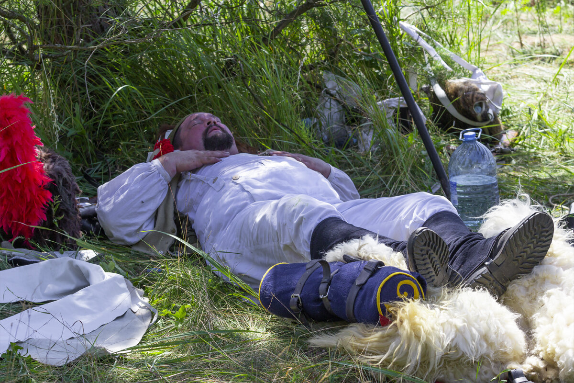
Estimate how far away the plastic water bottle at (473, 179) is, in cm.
788.3
